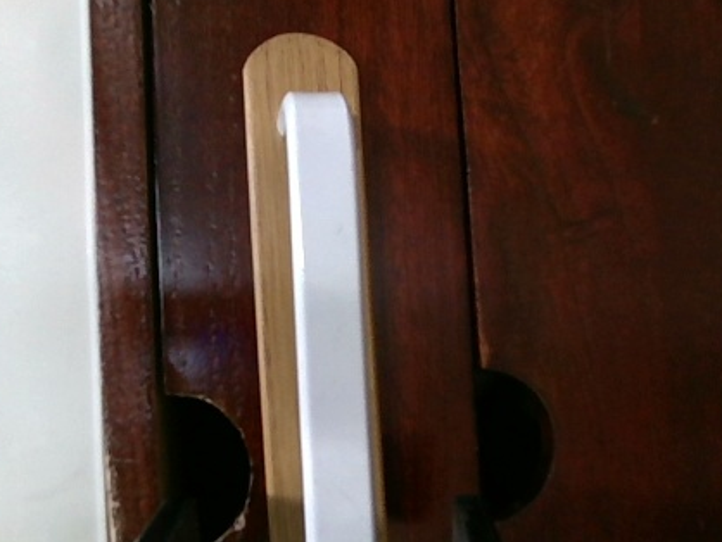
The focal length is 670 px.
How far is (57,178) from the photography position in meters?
0.165

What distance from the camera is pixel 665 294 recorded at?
7.37 inches

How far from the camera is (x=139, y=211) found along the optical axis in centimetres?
16.6

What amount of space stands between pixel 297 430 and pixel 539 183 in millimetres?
92

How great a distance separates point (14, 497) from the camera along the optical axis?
16.0 centimetres

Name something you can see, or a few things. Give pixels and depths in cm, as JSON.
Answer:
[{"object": "handle", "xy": [332, 371], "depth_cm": 14.0}]

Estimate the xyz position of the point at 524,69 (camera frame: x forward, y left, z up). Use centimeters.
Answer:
(18.4, -4.5, 5.5)

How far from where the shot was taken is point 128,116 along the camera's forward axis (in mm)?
167

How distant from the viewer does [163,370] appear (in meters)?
0.167

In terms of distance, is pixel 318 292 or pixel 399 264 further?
pixel 399 264

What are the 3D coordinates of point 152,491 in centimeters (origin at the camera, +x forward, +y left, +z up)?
(16.4, 5.1, -5.4)

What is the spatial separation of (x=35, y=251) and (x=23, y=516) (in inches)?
2.52

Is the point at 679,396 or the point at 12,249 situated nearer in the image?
the point at 12,249

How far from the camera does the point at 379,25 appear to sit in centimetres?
17.8

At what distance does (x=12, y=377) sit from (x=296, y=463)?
7.1 centimetres

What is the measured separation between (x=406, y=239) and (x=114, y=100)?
0.081 metres

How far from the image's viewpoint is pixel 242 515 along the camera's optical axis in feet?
0.547

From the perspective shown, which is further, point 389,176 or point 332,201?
point 389,176
